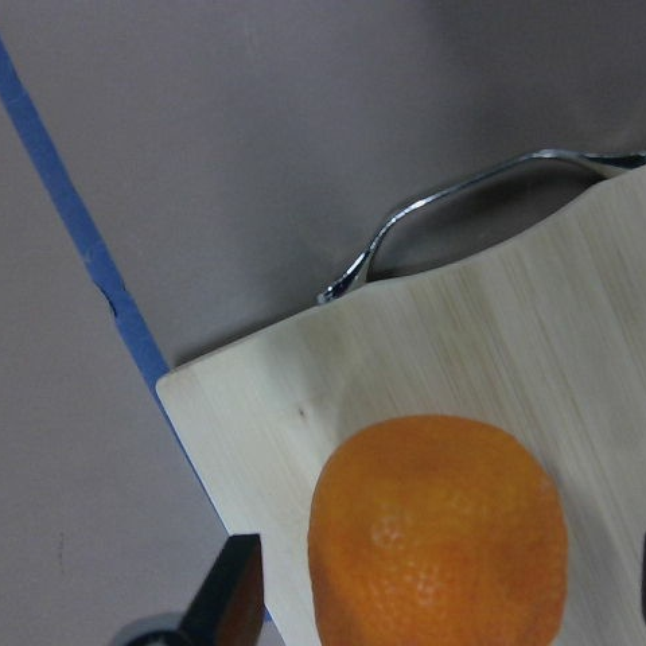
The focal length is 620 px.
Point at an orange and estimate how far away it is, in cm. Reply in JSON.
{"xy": [439, 528], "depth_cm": 14.4}
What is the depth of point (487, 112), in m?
0.203
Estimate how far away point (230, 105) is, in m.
0.208
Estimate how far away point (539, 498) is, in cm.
16.5
